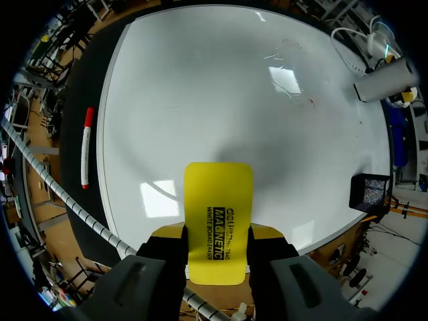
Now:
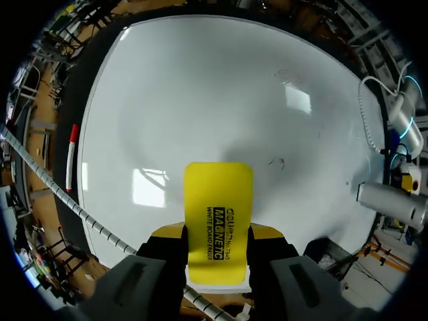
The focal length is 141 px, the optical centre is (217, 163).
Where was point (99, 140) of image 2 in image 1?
[127, 109]
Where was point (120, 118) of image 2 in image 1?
[153, 83]
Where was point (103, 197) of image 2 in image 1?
[138, 173]
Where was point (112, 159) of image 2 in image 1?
[148, 123]
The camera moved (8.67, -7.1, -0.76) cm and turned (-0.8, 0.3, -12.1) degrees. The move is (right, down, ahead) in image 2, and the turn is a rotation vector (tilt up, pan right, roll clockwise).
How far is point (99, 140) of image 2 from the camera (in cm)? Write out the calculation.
In image 1: (127, 109)
Lens distortion: too large to triangulate
Estimated depth ≈ 17.7 cm
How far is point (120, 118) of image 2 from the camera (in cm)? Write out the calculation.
In image 1: (153, 83)
Lens distortion: too large to triangulate
Estimated depth ≈ 18.0 cm
